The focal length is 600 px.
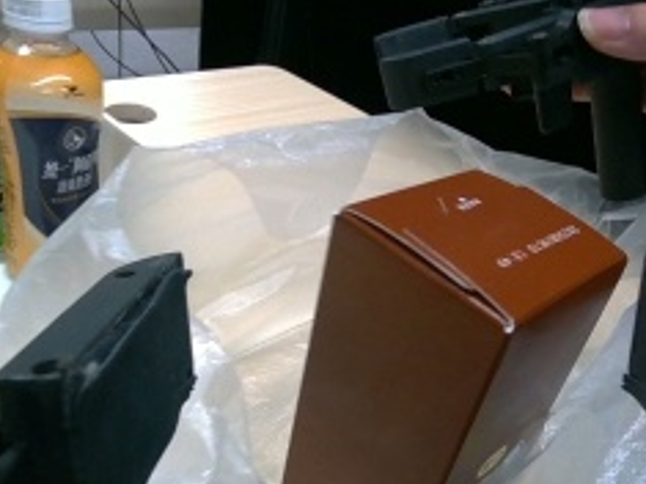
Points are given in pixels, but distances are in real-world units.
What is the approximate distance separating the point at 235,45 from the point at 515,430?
1.611 m

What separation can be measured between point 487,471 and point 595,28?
0.176 m

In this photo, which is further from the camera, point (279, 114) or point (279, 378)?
point (279, 114)

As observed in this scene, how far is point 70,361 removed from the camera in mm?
69

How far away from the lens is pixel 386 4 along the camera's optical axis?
1.359 meters

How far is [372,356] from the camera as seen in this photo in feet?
0.467

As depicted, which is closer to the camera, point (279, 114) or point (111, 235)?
point (111, 235)

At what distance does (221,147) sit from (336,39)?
136.5cm

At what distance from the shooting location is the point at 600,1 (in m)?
0.241

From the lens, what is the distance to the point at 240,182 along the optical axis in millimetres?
250

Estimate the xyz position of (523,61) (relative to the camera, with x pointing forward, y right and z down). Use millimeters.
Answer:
(241, 83, -74)

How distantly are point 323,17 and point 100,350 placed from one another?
5.147ft

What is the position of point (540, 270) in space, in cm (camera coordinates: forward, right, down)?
(12.6, 4.7, 0.6)

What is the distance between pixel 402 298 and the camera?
0.426ft

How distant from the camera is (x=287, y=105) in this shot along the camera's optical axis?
0.686 meters

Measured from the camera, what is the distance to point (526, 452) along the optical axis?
17.0 centimetres

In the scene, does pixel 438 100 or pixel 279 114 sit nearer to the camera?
pixel 438 100
